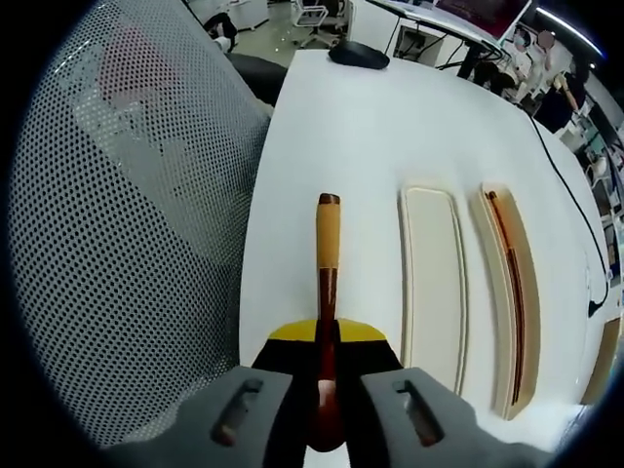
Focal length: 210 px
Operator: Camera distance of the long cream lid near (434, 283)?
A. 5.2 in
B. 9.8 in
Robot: A.
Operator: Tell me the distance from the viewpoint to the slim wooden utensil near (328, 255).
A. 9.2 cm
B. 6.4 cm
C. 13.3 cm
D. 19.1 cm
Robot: C.
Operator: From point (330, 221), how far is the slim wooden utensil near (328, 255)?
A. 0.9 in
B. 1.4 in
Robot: A.
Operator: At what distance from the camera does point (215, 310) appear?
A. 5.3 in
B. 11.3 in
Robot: A.
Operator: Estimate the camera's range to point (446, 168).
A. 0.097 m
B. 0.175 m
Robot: B.
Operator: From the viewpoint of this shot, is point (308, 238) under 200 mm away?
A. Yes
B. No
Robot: A.
